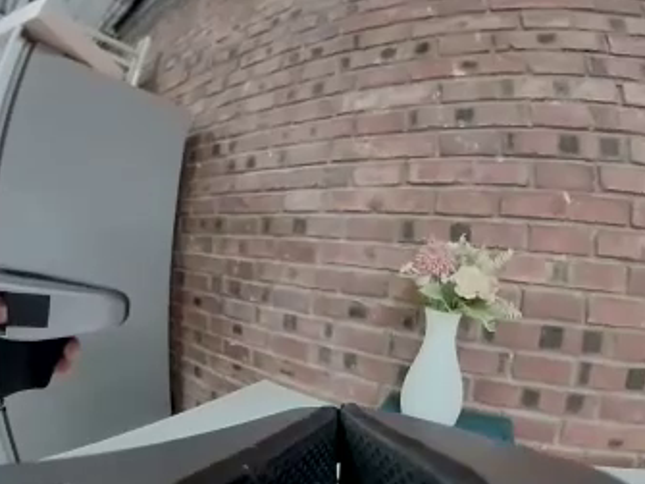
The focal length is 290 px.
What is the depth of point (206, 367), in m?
0.866
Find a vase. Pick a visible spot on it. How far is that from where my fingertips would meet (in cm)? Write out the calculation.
Where the fingertips would meet: at (320, 396), depth ≈ 10.7 cm
Vase: at (434, 380), depth ≈ 44.2 cm
Ahead = object depth - fingertip depth = 44.2 - 10.7 = 33.5 cm
Right of the fingertips ≈ 16.2 cm
Down from the fingertips ≈ 14.4 cm
Total distance = sqrt(ahead^2 + right^2 + down^2) = sqrt(33.5^2 + 16.2^2 + 14.4^2) = 39.9 cm
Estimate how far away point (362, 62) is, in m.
0.651
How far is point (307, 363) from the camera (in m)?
0.693
